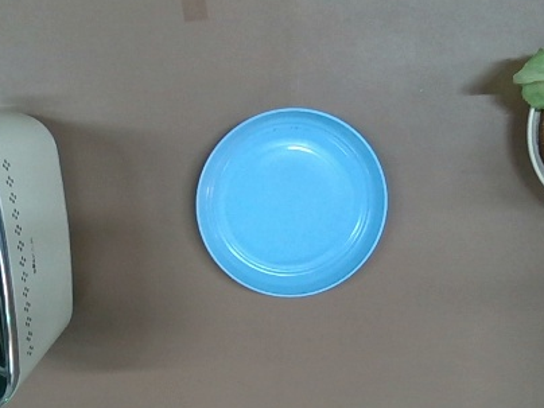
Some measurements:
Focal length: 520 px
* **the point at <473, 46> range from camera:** 22.4in
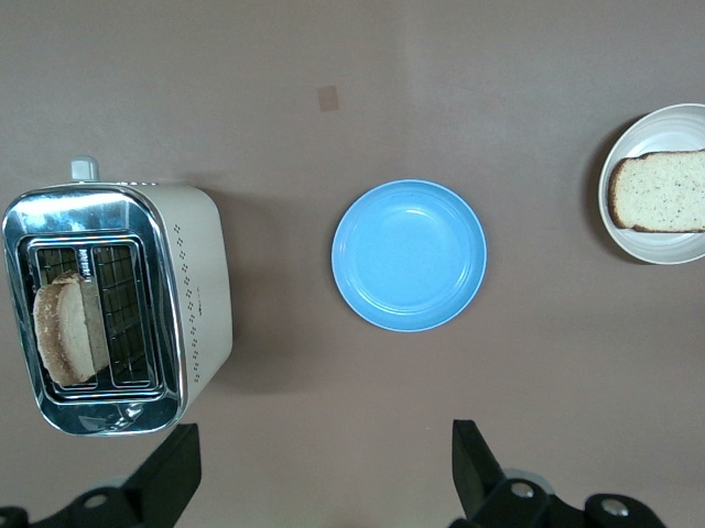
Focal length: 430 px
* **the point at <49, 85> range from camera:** 21.1in
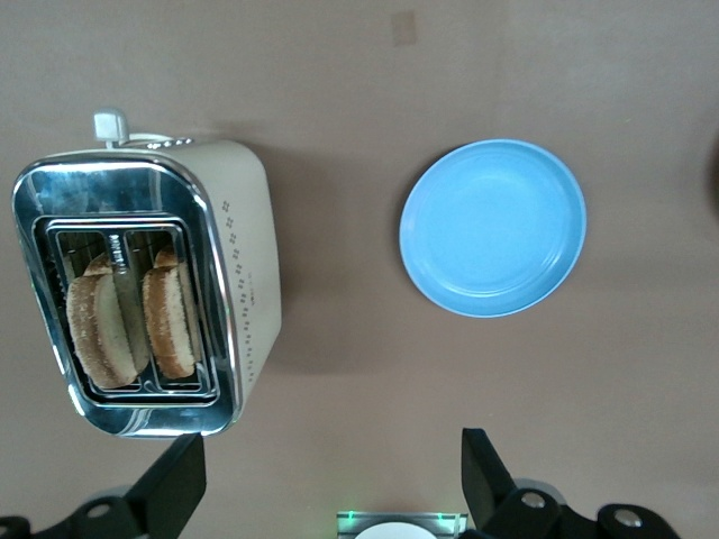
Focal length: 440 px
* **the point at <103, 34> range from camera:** 17.3in
